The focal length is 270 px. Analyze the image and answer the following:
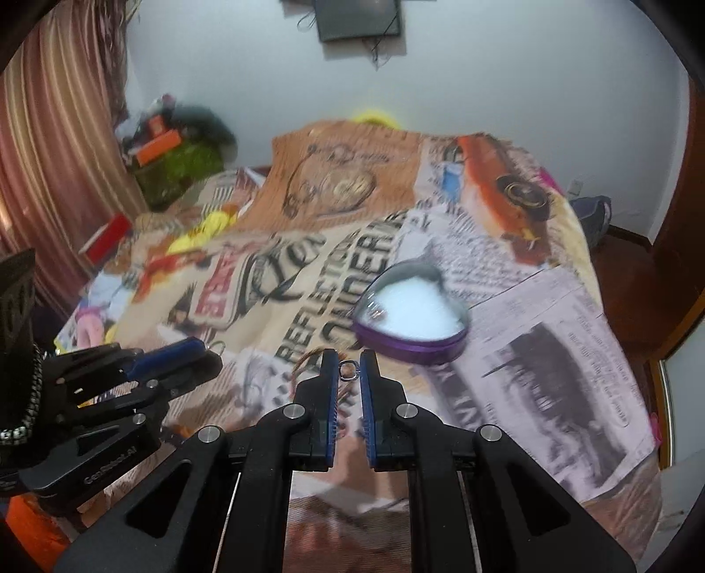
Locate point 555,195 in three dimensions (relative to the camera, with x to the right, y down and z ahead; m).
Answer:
(0.509, -0.229, 0.473)

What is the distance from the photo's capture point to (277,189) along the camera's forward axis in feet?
2.020

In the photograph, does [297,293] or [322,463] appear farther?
[297,293]

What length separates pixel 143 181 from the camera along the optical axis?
1250mm

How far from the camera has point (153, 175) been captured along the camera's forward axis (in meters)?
1.210

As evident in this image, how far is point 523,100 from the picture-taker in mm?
857

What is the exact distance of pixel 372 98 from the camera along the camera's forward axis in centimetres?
111.7

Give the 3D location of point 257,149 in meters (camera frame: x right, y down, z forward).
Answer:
(-0.538, -0.891, 1.485)

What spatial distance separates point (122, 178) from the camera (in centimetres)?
118.6

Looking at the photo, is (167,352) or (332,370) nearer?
(332,370)

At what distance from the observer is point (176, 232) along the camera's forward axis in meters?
0.805

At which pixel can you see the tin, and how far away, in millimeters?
(411, 315), 229 millimeters

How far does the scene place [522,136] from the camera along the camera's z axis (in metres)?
1.002

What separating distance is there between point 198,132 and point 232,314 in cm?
151.0

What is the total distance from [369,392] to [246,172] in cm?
105.1

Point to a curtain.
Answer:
[57,146]

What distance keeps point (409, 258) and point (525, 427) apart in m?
0.216

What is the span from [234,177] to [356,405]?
104.4cm

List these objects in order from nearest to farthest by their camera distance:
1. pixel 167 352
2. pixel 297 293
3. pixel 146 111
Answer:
pixel 167 352 → pixel 297 293 → pixel 146 111

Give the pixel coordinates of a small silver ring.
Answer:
(348, 369)
